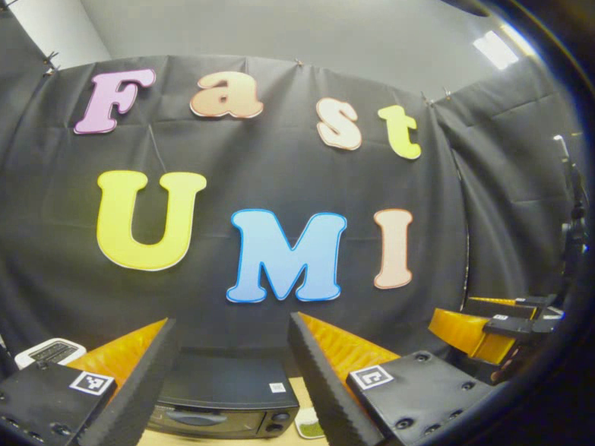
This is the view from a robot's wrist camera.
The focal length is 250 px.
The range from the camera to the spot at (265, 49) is 65.8 inches.
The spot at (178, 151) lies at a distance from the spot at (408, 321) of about 45.9 inches.
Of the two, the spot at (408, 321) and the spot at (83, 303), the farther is the spot at (408, 321).
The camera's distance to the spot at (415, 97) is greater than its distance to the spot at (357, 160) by 7.9 inches.
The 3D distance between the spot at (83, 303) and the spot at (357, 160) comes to 44.5 inches.
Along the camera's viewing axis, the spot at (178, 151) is 27.0 inches out.
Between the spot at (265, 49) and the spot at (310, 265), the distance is 83.7 inches.
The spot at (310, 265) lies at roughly 30.2 inches from the camera.
